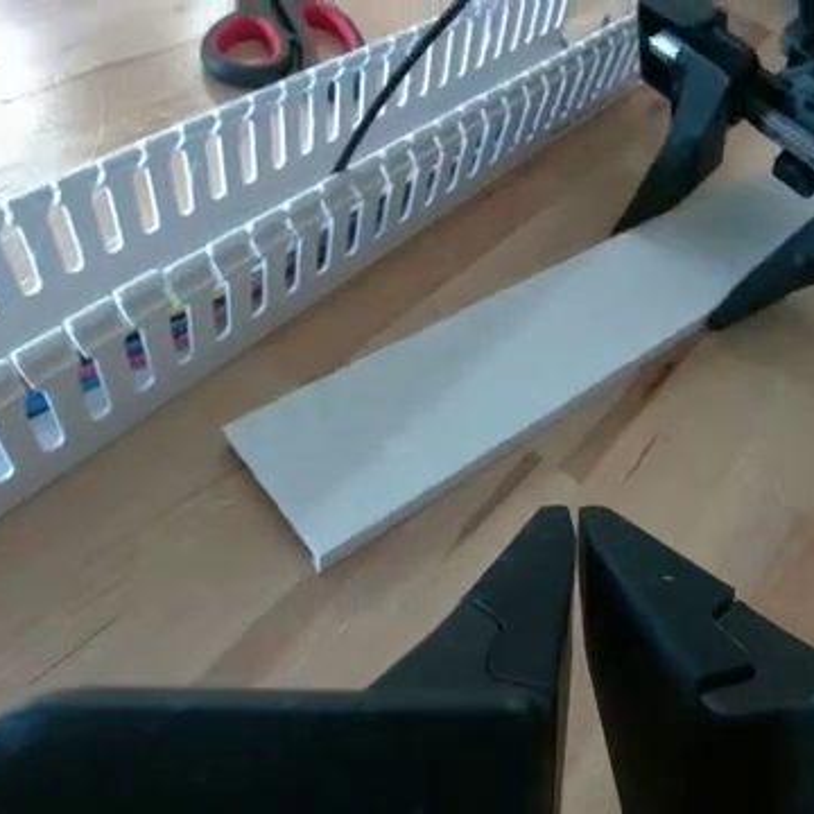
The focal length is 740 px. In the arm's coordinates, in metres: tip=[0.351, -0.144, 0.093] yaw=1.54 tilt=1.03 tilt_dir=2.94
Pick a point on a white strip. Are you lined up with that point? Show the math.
White strip: pixel (367, 442)
Where the gripper would land if lowered straight down: (438, 724)
Error right in the picture ≈ -0.028 m
Error up in the picture ≈ 0.082 m
Picture right, in the arm's axes = (cos(yaw), sin(yaw)) = (cos(1.54), sin(1.54)) = (0.031, 1.000)
Picture up, in the arm's axes = (-sin(yaw), cos(yaw)) = (-1.000, 0.031)
Move = error right × picture right + error up × picture up = -0.028 × (0.031, 1.000) + 0.082 × (-1.000, 0.031) = (-0.083, -0.025) m
New position = tip + move = (0.351, -0.144) + (-0.083, -0.025) = (0.268, -0.169) m
Distance to move = √((-0.083)² + (-0.025)²) = 0.087 m
Lined up (within 0.02 m)? 0.087 ≥ 0.02, so no
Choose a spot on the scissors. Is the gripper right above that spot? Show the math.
Scissors: pixel (286, 35)
Where the gripper would land if lowered straight down: (438, 724)
Error right in the picture ≈ -0.090 m
Error up in the picture ≈ 0.290 m
Picture right, in the arm's axes = (cos(yaw), sin(yaw)) = (cos(1.54), sin(1.54)) = (0.031, 1.000)
Picture up, in the arm's axes = (-sin(yaw), cos(yaw)) = (-1.000, 0.031)
Move = error right × picture right + error up × picture up = -0.090 × (0.031, 1.000) + 0.290 × (-1.000, 0.031) = (-0.293, -0.081) m
New position = tip + move = (0.351, -0.144) + (-0.293, -0.081) = (0.058, -0.225) m
Distance to move = √((-0.293)² + (-0.081)²) = 0.304 m
Lined up (within 0.02 m)? 0.304 ≥ 0.02, so no
